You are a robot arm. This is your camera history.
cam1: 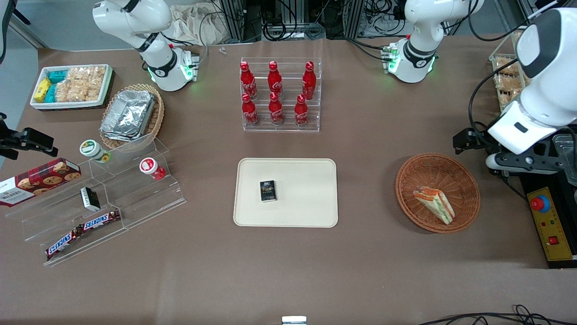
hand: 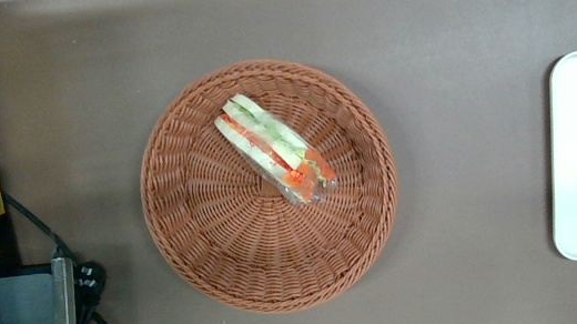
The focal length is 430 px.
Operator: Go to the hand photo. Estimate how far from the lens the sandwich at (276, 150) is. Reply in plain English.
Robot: The sandwich at (276, 150) appears at a camera distance of 447 millimeters.
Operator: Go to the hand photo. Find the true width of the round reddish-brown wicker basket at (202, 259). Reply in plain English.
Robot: The width of the round reddish-brown wicker basket at (202, 259) is 289 millimeters.
